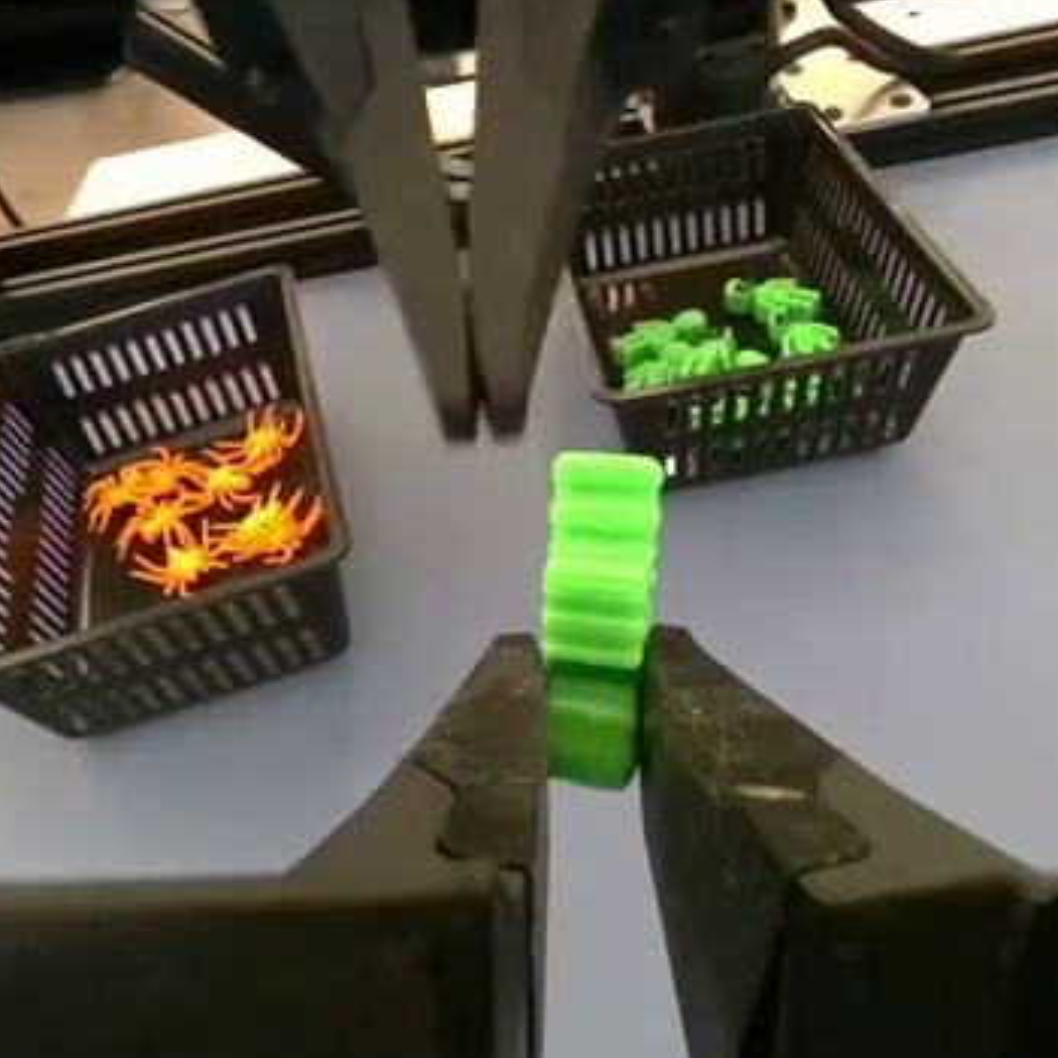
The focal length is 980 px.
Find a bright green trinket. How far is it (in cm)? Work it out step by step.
Position in the image: (603, 548)
Edge pixels: (583, 785), (610, 453)
Apparent size = √((610 − 583)² + (785 − 453)²) = 333 px
Real size ≈ 3.4 cm
Depth = focal length × real size / apparent size = 980 × 3.4 / 333 = 10.0 cm
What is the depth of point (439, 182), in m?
0.117
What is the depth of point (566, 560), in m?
0.099
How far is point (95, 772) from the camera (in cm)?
27.8
